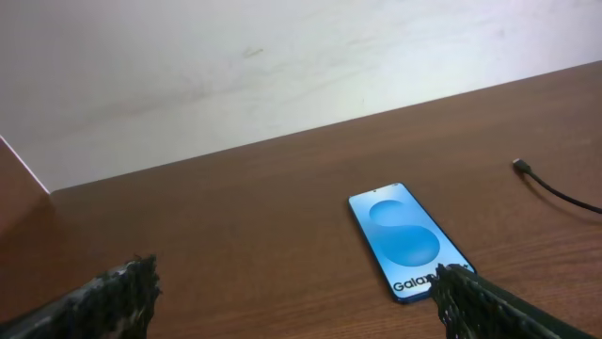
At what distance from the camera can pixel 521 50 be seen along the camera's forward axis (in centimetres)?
57.5

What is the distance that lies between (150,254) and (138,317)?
0.355 metres

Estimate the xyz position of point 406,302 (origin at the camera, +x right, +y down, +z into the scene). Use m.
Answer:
(0.091, 0.115, 0.263)

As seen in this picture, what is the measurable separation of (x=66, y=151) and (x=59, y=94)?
12.3 centimetres

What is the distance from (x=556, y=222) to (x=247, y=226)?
1.116 feet

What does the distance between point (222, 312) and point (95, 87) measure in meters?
0.505

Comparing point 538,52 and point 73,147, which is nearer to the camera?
point 538,52

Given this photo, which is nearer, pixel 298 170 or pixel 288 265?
pixel 288 265

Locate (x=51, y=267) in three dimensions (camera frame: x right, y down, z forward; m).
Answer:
(-0.352, 0.137, 0.424)

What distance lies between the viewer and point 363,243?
1.090ft

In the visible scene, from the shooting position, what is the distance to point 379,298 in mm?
273

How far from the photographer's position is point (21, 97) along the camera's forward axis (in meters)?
0.569

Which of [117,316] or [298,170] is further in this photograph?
[298,170]

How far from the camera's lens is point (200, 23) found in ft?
1.720

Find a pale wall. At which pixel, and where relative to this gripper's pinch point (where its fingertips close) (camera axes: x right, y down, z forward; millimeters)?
(281, 65), offset (-36, -228, 472)

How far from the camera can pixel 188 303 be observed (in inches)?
12.45

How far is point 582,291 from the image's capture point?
9.38 inches

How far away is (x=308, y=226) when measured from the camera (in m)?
0.377
